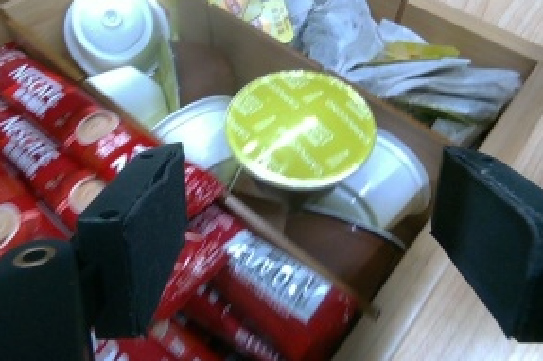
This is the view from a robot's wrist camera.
To grasp the yellow-topped capsule, what opening width is needed?
Answer:
My estimate is 5.2 centimeters.
From the red coffee sticks at column 21, row 140, how far is the yellow-topped capsule at column 301, row 127?
Answer:
About 10.5 centimeters, straight-line.
